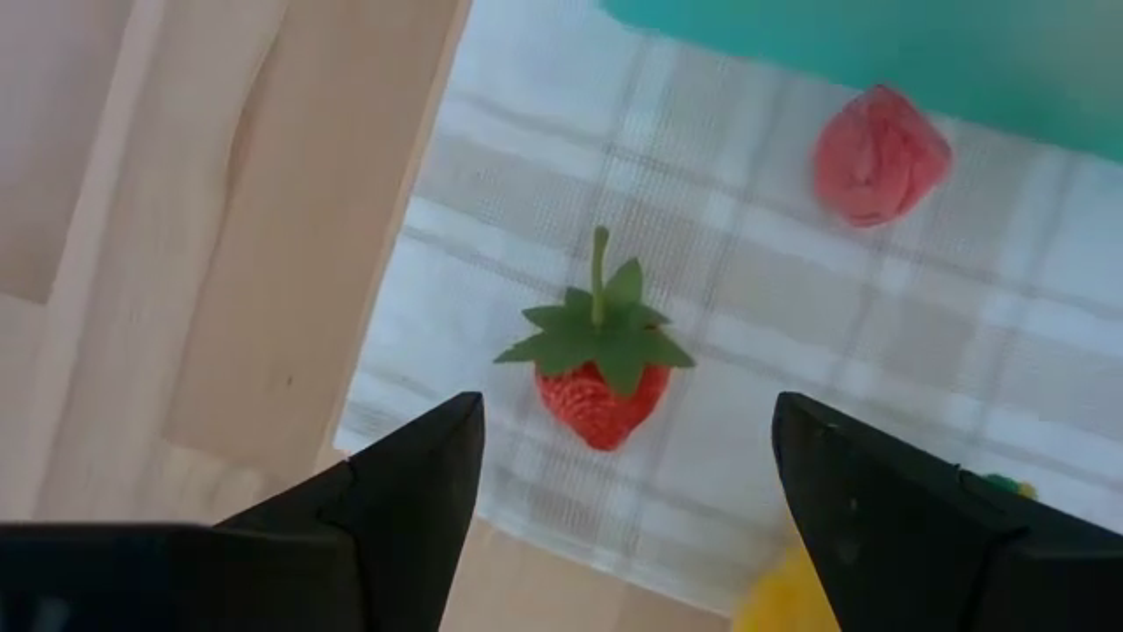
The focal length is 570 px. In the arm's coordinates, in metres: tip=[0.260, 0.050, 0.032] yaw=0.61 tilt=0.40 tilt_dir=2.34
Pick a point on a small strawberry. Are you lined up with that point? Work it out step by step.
Small strawberry: pixel (602, 351)
Where the gripper would land: (617, 414)
Error right in the picture ~ -0.003 m
Error up in the picture ~ 0.013 m
Picture right, in the arm's axes = (cos(yaw), sin(yaw)) = (cos(0.61), sin(0.61)) = (0.820, 0.573)
Picture up, in the arm's axes = (-sin(yaw), cos(yaw)) = (-0.573, 0.820)
Move = error right * picture right + error up * picture up = -0.003 * (0.820, 0.573) + 0.013 * (-0.573, 0.820) = (-0.010, 0.009) m
Goal = tip + move = (0.260, 0.050) + (-0.010, 0.009) = (0.250, 0.059) m
Distance to move = sqrt((-0.010)**2 + 0.009**2) = 0.013 m
Lined up (within 0.02 m)? 0.013 < 0.02, so yes
